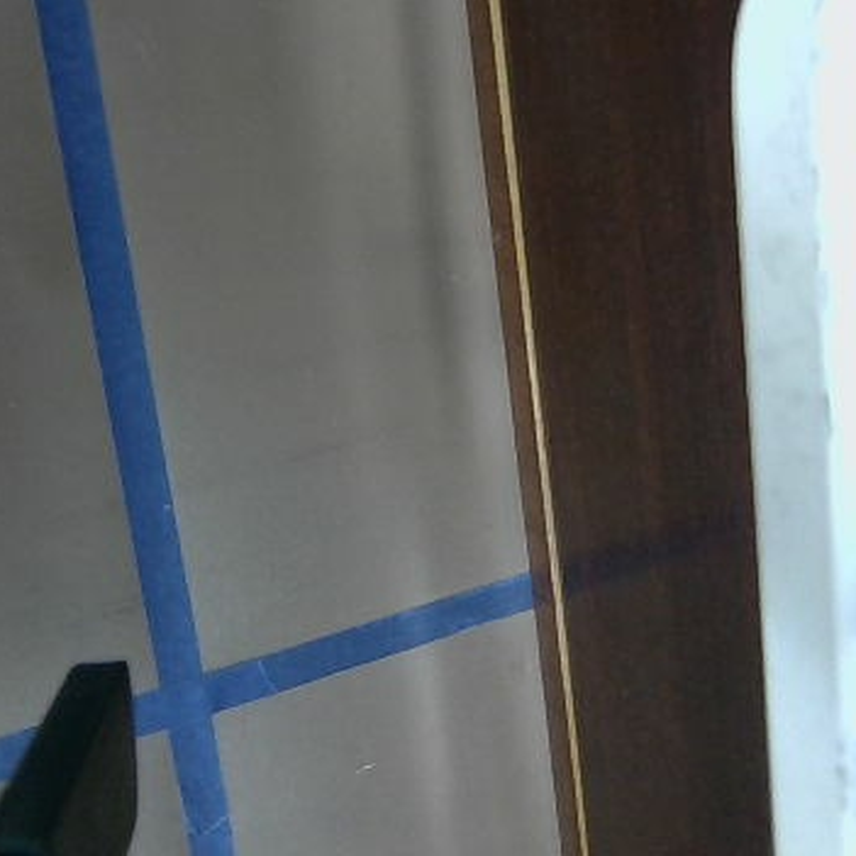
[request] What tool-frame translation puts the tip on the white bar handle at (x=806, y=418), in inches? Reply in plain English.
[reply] 1.2 inches to the right, 1.9 inches up and 1.5 inches back, gripper frame.
